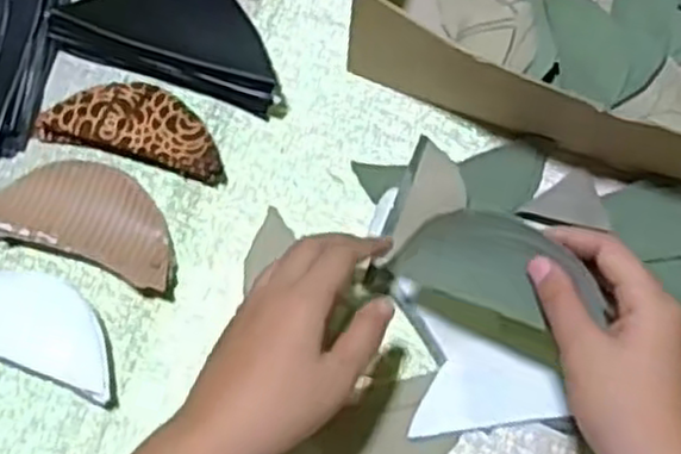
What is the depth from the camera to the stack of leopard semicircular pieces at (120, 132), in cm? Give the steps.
Edge pixels: (35, 126), (226, 178)
True span across the line of sight ≈ 12.6 cm
Span in pixels = sqrt((226 - 35)^2 + (178 - 126)^2) = 198 px
Focal length ≈ 870 px
Distance from the camera = focal length * true span / span in pixels = 870 * 12.6 / 198 = 55.4 cm
